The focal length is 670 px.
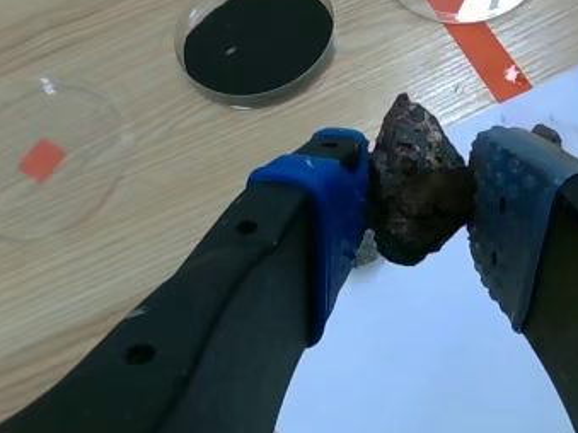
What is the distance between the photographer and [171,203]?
0.339 m

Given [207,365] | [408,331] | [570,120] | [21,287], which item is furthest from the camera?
[21,287]

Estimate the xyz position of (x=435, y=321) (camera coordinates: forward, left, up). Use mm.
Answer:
(291, -64, -45)

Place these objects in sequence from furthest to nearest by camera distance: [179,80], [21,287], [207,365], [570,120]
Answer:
[179,80] > [21,287] > [570,120] > [207,365]

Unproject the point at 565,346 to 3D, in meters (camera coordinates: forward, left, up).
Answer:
(0.110, -0.046, -0.022)

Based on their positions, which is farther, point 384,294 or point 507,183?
point 384,294

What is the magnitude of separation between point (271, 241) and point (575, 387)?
0.056 m

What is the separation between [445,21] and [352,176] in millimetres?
256

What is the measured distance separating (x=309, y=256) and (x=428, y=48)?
0.849 feet

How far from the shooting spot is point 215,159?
1.128ft

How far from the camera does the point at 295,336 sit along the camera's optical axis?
4.64 inches

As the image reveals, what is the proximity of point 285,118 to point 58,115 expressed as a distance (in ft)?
0.411

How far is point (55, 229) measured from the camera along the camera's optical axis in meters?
0.345

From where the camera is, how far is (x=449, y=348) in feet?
0.938

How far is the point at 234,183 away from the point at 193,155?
0.028 metres

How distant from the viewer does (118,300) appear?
0.324m

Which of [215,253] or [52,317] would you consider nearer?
[215,253]

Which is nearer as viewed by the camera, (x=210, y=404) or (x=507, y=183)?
(x=210, y=404)

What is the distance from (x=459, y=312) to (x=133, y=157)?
18.1 centimetres

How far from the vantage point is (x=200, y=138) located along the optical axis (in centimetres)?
35.1

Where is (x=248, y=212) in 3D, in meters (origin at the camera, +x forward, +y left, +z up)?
(0.106, 0.006, 0.001)

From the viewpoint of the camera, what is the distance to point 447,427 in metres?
0.275

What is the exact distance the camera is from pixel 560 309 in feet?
0.359
